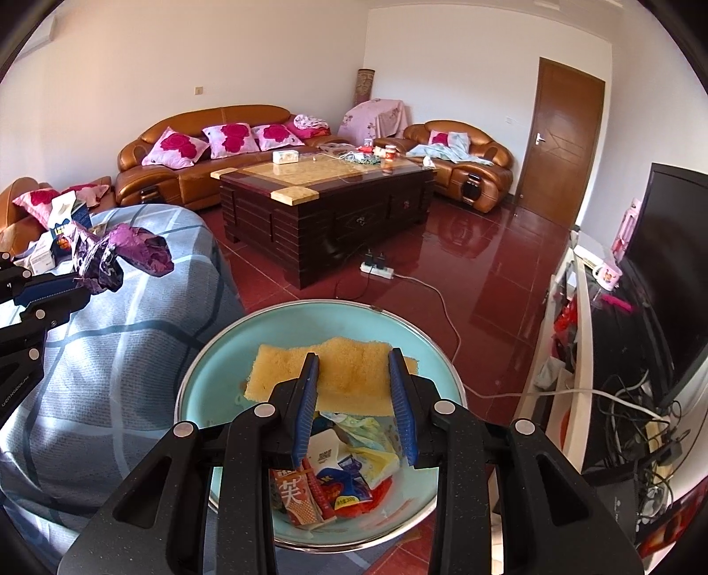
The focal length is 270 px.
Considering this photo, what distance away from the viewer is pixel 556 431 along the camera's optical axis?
0.431 metres

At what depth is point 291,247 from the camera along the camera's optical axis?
1.154 m

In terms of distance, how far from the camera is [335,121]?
343.1cm

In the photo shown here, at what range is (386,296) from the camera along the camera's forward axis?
1.262 m

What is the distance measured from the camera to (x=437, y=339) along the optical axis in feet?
3.533

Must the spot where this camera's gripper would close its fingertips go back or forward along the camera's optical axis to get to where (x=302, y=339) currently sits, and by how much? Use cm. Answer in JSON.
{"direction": "forward", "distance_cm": 15.0}

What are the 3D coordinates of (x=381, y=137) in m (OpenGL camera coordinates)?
(0.407, 1.979, -3.125)

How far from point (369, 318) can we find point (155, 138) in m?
2.614

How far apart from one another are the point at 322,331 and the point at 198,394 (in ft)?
0.459

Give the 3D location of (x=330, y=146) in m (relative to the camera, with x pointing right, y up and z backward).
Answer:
(-0.144, 1.050, -1.799)

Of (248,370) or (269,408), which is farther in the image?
(248,370)

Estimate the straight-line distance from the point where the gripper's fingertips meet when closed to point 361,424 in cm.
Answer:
16.8

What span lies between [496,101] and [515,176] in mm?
1012

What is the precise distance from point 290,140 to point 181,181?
1.193m

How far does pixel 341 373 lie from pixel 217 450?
62 millimetres

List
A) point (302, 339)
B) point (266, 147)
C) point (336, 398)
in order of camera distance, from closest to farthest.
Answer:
point (336, 398) < point (302, 339) < point (266, 147)

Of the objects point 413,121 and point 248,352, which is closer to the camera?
point 248,352

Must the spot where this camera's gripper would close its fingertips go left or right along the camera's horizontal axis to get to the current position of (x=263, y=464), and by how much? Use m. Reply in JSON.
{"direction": "left", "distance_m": 0.024}

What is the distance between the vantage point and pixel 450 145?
2425 mm

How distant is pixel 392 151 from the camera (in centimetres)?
168.6

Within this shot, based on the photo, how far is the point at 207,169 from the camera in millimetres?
1727

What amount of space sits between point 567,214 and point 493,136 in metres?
1.380

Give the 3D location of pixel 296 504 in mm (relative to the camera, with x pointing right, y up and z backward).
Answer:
(-50, -198, -193)

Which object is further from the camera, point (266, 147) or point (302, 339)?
point (266, 147)

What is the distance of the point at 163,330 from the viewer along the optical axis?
20.2 cm

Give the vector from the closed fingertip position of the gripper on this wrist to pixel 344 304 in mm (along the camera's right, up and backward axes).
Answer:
(-6, 23, -139)

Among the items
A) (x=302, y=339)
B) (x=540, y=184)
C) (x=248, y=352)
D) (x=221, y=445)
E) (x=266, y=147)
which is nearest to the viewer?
(x=221, y=445)
